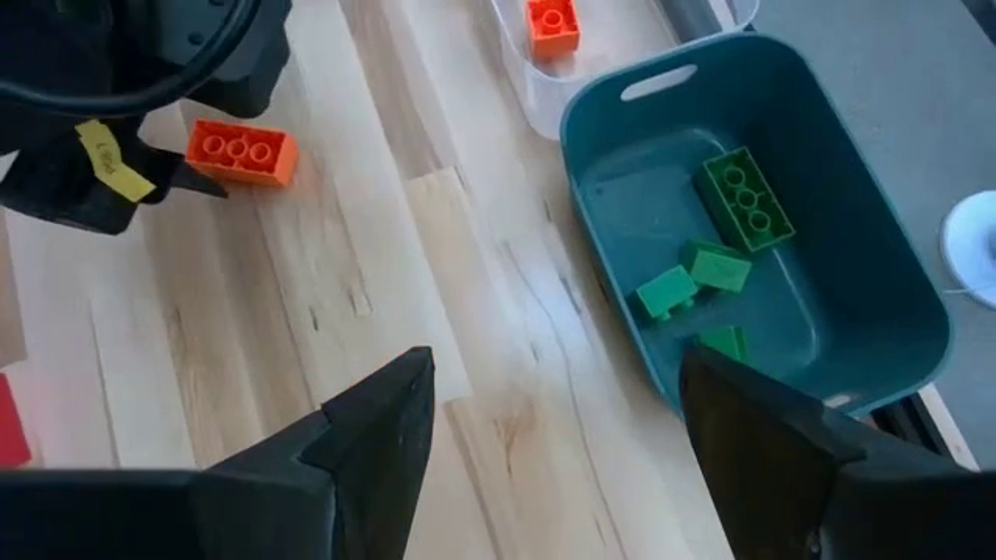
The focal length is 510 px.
If the orange block at (x=237, y=153) stays put and the small red plastic brick at (x=16, y=453) is nudged so they touch, which way is the small red plastic brick at (x=16, y=453) nudged, right or left, as the camera sees it?
Right.
Gust hitting the orange block at (x=237, y=153) on its centre-facing side: would it move left or right in the photo?
Left.
Suppose the image is cut in two down the middle and only the right piece is saved. Is the small red plastic brick at (x=16, y=453) in the saved piece?
No.
